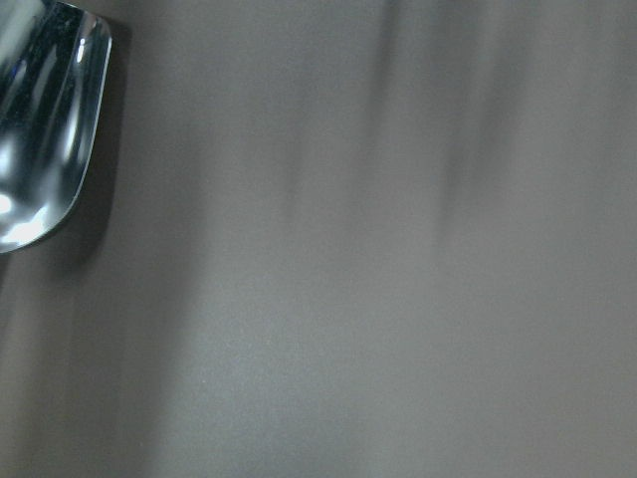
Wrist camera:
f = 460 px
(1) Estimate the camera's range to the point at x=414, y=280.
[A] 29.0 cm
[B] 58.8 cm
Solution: A
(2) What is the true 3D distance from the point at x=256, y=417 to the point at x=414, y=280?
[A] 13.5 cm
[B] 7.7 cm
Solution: A
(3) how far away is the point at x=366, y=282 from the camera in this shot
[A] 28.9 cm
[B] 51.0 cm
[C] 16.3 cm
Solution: A
